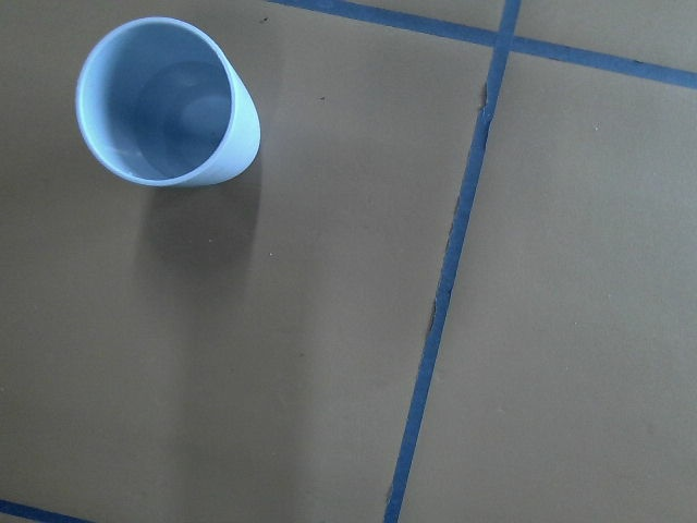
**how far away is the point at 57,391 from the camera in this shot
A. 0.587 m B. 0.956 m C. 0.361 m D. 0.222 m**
C

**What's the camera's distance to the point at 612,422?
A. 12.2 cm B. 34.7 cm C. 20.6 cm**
B

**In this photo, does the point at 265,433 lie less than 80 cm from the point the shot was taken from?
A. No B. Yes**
B

